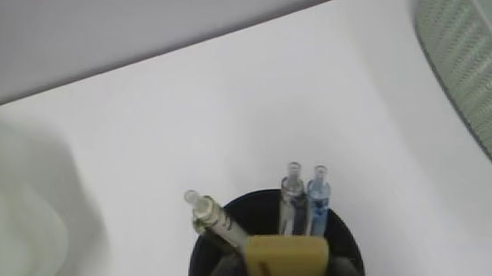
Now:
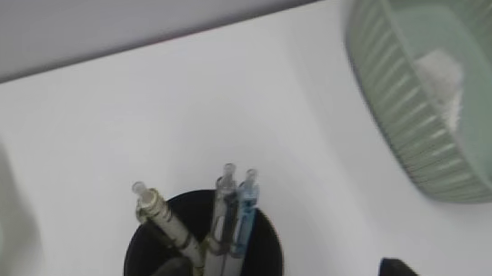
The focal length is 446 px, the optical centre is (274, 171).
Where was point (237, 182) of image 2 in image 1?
[305, 182]
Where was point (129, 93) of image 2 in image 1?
[188, 90]
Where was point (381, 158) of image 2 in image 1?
[461, 151]
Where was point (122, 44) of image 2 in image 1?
[180, 40]
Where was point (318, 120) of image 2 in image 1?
[388, 111]
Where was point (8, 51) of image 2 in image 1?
[69, 52]
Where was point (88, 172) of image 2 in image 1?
[150, 172]
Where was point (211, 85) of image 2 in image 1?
[271, 79]
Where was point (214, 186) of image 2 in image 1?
[279, 186]
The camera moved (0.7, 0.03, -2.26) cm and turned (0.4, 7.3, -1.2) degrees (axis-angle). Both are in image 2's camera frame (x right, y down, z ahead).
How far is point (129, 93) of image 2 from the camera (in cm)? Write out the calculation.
Same point in image 1: (188, 90)
Lens distortion: small
Corrected for the turn = (188, 90) rotated by (-0.4, -7.3, 1.2) degrees = (129, 88)
Parallax in y = 88 − 93 = -5 px, too small to triangulate
Estimated depth ≈ 35.4 cm
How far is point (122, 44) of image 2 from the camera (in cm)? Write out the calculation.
Same point in image 1: (180, 40)
Lens distortion: small
Corrected for the turn = (180, 40) rotated by (-0.4, -7.3, 1.2) degrees = (122, 36)
Parallax in y = 36 − 44 = -8 px, too small to triangulate
Estimated depth ≈ 35.7 cm
